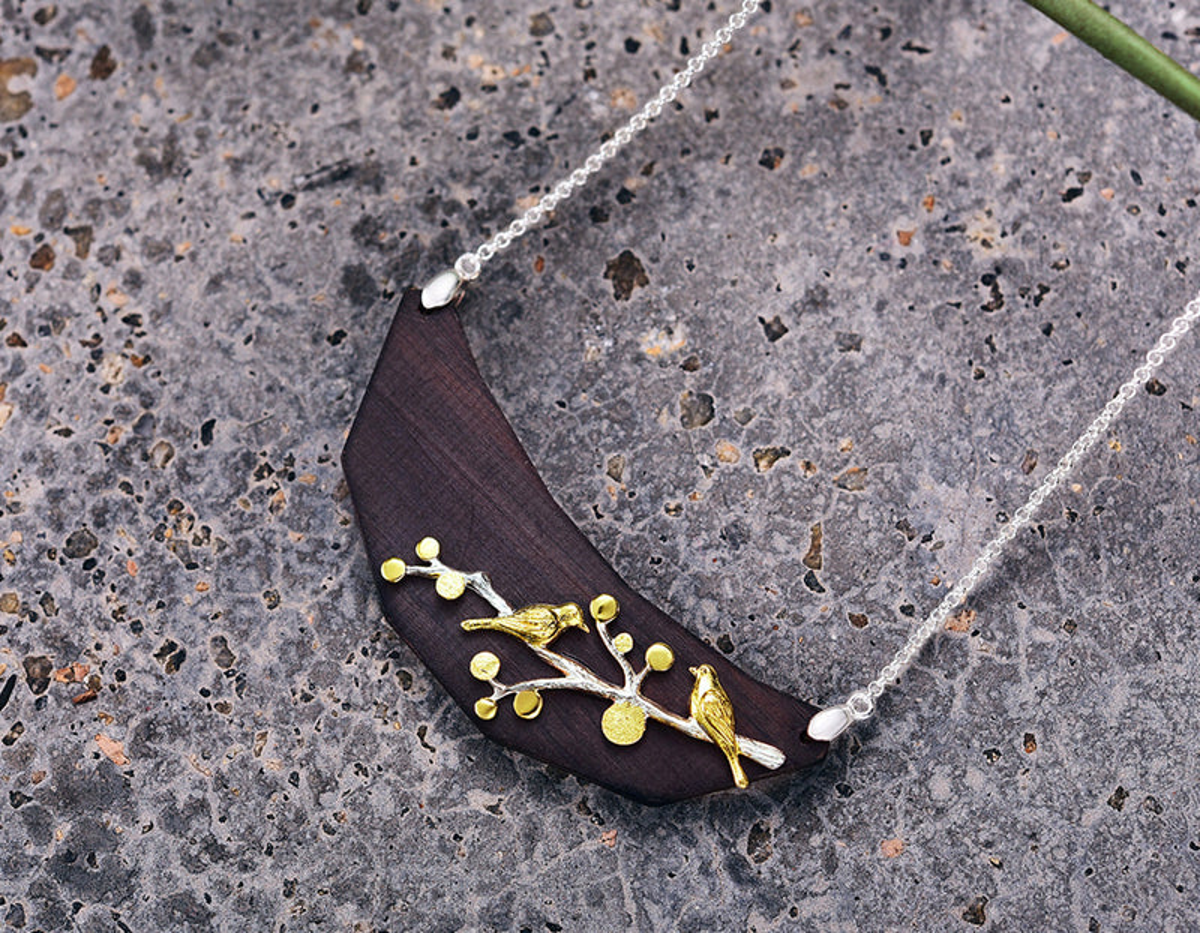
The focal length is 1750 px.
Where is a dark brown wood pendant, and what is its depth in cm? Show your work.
Location: (536, 564)
Edges: (369, 384), (711, 789)
Apparent size = √((711 - 369)² + (789 - 384)²) = 530 px
Real size ≈ 5.4 cm
Distance from the camera = focal length · real size / apparent size = 1750 · 5.4 / 530 = 17.8 cm
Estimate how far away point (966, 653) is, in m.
0.18
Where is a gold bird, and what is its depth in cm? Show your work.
Location: (717, 717)
Edges: (698, 668), (743, 786)
Apparent size = √((743 - 698)² + (786 - 668)²) = 126 px
Real size ≈ 1.2 cm
Distance from the camera = focal length · real size / apparent size = 1750 · 1.2 / 126 = 16.7 cm
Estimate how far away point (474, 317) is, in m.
0.19
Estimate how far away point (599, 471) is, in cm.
18.6
